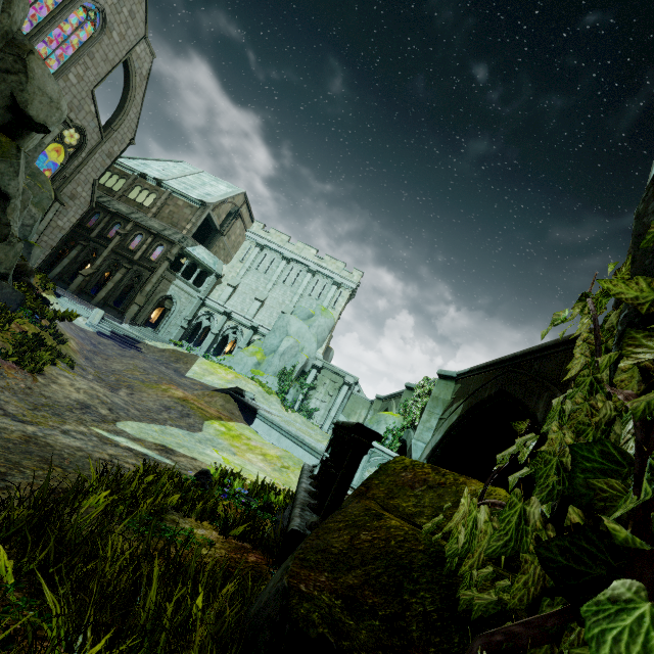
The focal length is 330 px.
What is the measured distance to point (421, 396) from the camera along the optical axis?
15.7m

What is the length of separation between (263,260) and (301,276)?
22.1 ft

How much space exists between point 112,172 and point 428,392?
131ft

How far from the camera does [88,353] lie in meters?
15.1

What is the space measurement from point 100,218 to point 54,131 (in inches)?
456

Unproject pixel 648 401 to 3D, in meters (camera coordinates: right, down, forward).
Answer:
(1.05, 0.24, 1.07)

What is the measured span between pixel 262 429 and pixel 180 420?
3.93m

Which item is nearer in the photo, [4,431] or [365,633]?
[365,633]

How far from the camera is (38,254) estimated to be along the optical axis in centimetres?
2073

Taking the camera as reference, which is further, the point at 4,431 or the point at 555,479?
the point at 4,431

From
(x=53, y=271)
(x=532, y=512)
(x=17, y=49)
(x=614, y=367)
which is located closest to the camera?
(x=532, y=512)

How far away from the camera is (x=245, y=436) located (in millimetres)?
11820

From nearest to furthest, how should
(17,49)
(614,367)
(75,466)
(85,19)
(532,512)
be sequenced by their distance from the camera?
1. (532,512)
2. (614,367)
3. (75,466)
4. (17,49)
5. (85,19)

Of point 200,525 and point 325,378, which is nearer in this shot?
point 200,525

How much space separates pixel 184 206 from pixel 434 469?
38.3 m

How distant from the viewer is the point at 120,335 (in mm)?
22328

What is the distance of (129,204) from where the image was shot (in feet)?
114

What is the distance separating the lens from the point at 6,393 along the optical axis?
6.09 metres

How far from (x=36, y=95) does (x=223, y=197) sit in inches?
1160

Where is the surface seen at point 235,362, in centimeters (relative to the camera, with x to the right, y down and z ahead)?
(-873, 336, 3120)

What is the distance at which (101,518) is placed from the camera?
2.55 meters

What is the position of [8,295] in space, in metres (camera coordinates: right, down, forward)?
(-9.15, -0.90, 9.40)

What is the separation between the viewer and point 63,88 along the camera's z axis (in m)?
22.1
